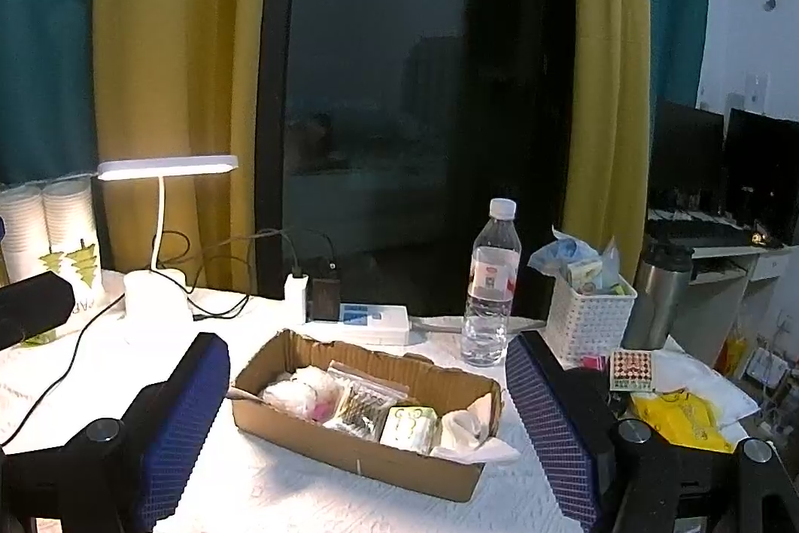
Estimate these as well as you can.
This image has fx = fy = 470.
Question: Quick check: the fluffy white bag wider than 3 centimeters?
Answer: yes

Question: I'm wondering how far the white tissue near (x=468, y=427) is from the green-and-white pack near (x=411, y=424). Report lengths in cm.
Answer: approximately 5.6 centimeters

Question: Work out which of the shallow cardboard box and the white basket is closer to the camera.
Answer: the shallow cardboard box

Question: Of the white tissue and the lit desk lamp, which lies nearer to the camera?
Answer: the white tissue

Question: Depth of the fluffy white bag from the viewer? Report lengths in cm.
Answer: approximately 43.4 centimeters

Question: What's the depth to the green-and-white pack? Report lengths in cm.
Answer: approximately 40.6 centimeters

